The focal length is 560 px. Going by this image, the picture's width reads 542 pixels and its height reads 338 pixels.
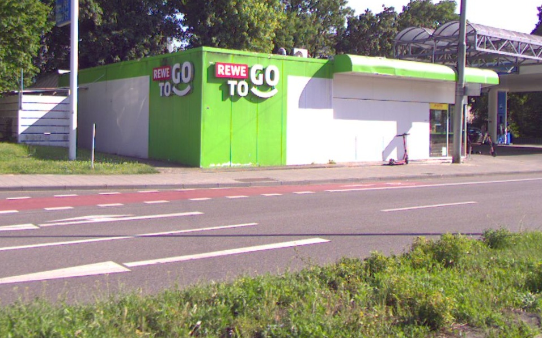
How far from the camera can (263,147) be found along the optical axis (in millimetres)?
19571

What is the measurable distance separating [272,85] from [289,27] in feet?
115

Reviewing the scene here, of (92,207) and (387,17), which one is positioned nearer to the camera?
(92,207)

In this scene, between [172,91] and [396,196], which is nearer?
[396,196]

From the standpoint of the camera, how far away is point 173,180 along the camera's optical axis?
1430cm

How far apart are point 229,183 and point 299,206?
413cm

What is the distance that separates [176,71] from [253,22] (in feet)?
60.1

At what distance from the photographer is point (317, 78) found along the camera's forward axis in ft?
68.9

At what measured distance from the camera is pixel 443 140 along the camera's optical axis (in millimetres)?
26643

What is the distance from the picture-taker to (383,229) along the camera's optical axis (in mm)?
8360

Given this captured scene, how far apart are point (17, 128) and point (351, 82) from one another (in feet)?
43.8

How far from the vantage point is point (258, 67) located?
19132 millimetres

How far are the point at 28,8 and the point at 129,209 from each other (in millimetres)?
13963

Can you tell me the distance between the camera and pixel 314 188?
45.1ft

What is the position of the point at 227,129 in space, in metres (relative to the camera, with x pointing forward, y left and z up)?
(18.49, 1.45, 1.26)

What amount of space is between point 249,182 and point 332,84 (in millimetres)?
8042

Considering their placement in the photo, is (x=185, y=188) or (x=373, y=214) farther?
(x=185, y=188)

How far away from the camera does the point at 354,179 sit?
16678mm

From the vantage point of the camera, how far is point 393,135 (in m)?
24.4

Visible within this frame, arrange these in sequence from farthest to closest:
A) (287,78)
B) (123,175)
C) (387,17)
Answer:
(387,17)
(287,78)
(123,175)

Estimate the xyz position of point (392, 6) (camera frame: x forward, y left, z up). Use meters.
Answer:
(59.54, -12.39, 16.30)

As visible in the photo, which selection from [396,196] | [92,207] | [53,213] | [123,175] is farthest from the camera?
[123,175]

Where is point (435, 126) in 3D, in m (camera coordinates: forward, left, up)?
(26.40, -7.24, 1.89)
